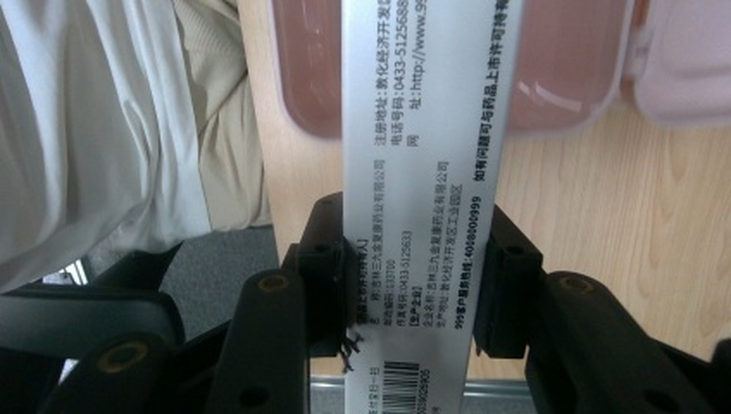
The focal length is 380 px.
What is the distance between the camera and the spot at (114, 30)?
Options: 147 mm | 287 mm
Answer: 287 mm
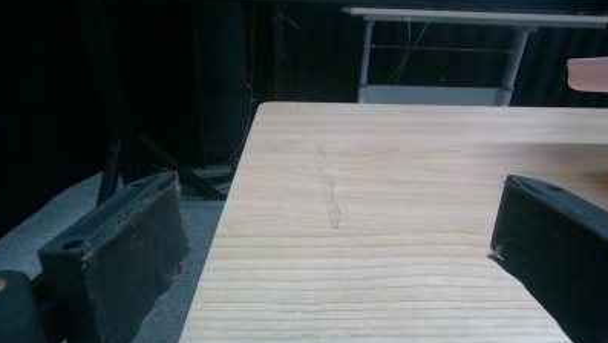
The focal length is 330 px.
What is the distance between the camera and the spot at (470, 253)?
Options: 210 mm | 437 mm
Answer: 210 mm
